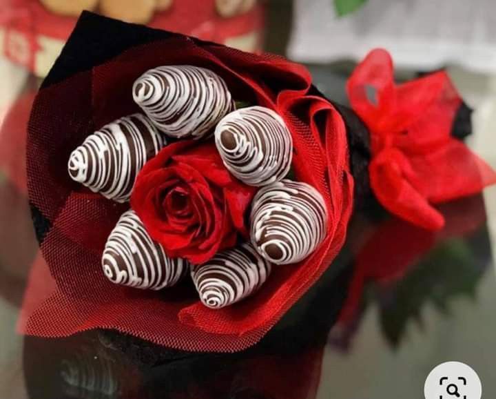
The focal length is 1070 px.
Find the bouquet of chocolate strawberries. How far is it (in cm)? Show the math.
Position in the image: (215, 182)
Endpoints: (33, 213), (460, 141)
Apparent size = √((460 − 33)² + (213 − 141)²) = 433 px
Real size ≈ 21.0 cm
Depth = focal length × real size / apparent size = 1070 × 21.0 / 433 = 51.9 cm
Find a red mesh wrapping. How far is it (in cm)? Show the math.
Position in the image: (100, 215)
Endpoints: (20, 325), (326, 101)
Apparent size = √((326 − 20)² + (325 − 101)²) = 379 px
Real size ≈ 18.8 cm
Depth = focal length × real size / apparent size = 1070 × 18.8 / 379 = 53.1 cm
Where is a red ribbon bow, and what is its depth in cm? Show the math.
Position in the image: (414, 141)
Endpoints: (373, 50), (443, 224)
Apparent size = √((443 − 373)² + (224 − 50)²) = 188 px
Real size ≈ 11.6 cm
Depth = focal length × real size / apparent size = 1070 × 11.6 / 188 = 66.0 cm
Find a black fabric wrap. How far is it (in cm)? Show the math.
Position in the image: (127, 36)
Endpoints: (69, 39), (341, 302)
Apparent size = √((341 − 69)² + (302 − 39)²) = 378 px
Real size ≈ 19.1 cm
Depth = focal length × real size / apparent size = 1070 × 19.1 / 378 = 54.1 cm
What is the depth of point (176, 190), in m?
0.489
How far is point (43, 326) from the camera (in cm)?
53.6
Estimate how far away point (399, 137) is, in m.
0.654
